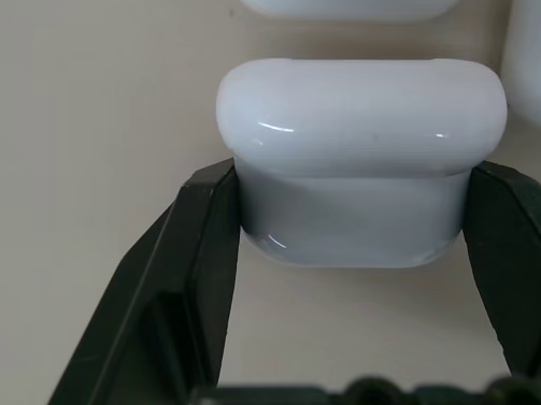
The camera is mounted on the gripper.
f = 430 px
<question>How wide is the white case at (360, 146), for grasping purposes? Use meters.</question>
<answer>Approximately 0.046 meters.</answer>
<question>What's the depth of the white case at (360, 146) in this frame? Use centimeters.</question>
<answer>Approximately 7.4 centimeters.</answer>
